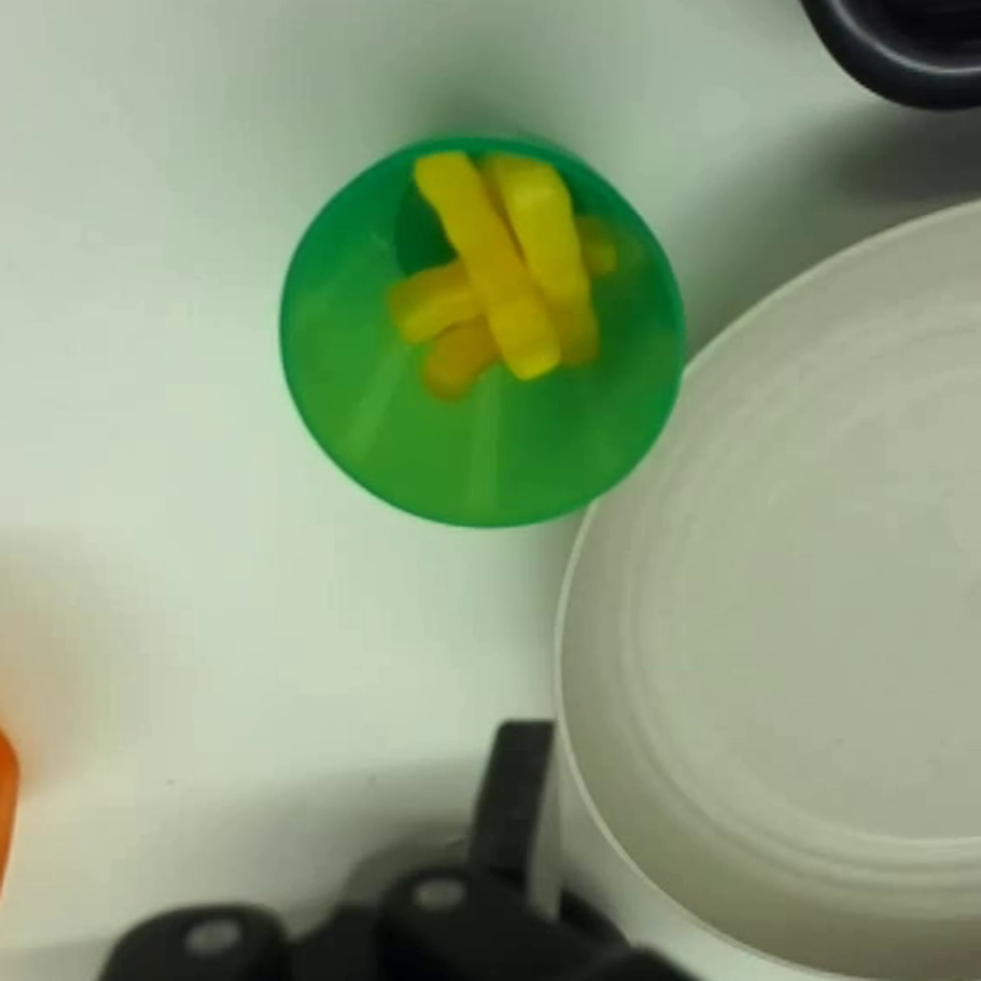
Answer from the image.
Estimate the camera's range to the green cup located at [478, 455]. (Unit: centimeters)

28.6 centimeters.

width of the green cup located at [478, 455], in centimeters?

8.1 centimeters.

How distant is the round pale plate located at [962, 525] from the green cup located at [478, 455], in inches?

5.7 inches.

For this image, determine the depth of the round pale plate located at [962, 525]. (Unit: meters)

0.359 meters.

